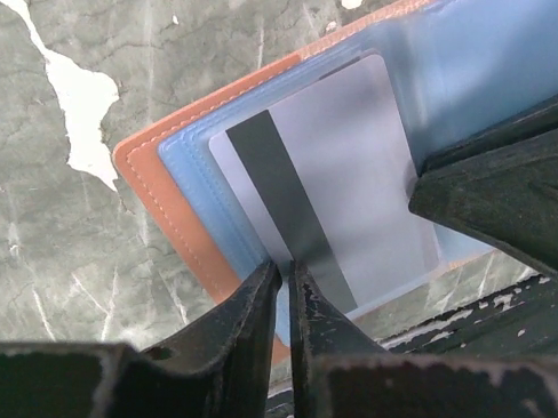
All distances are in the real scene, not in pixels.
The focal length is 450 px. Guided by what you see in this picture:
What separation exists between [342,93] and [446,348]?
0.14 metres

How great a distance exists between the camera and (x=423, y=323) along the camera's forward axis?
19.1 cm

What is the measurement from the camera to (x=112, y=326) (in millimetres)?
154

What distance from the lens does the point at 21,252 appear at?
0.446ft

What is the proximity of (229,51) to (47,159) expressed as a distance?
0.06 meters

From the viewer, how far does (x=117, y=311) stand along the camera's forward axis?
0.15 m

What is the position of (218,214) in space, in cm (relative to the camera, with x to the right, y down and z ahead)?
(-1.8, 0.2, 13.7)

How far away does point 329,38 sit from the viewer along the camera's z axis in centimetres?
12.9

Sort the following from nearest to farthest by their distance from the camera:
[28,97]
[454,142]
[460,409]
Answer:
[460,409] → [28,97] → [454,142]

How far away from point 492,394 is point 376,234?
12.4cm

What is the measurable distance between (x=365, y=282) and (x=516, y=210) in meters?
0.06

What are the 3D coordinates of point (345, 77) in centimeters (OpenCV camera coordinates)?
(1.9, -3.8, 12.7)

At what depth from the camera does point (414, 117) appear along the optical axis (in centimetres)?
13.9

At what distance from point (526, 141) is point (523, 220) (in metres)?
0.02

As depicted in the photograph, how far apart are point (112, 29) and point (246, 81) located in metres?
0.04

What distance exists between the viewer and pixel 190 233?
144mm

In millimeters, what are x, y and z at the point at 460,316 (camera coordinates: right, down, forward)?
(81, 48, 195)

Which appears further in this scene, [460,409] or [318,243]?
[318,243]

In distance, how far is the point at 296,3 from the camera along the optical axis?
0.410ft

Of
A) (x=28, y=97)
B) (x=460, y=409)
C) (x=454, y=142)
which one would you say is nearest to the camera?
(x=460, y=409)

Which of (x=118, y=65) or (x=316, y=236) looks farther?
(x=316, y=236)

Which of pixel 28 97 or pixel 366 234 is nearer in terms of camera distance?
pixel 28 97

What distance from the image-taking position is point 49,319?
0.15 meters
